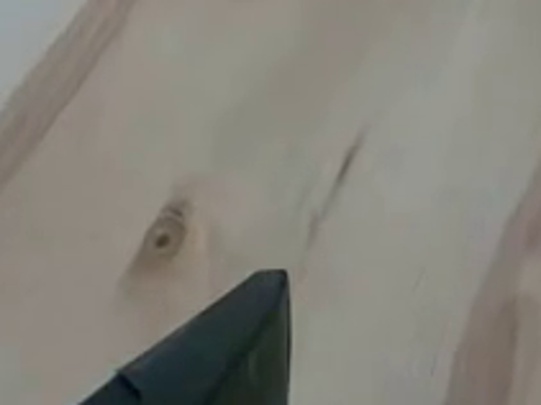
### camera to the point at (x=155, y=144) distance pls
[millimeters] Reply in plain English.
From the viewpoint of this photo, the point at (x=155, y=144) is 182 millimeters away.

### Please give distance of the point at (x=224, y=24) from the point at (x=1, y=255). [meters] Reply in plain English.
From the point at (x=224, y=24) to the point at (x=1, y=255) it is 0.07 meters.

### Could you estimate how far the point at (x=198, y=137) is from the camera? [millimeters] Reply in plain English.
The distance between the lens and the point at (x=198, y=137) is 183 millimeters.

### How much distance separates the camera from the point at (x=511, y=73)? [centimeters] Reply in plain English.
The point at (x=511, y=73) has a depth from the camera of 19 centimeters.

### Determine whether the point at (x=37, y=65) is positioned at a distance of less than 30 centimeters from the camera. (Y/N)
Y

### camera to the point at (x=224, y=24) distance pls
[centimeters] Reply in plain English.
The estimated depth of the point at (x=224, y=24) from the camera is 20 centimeters.

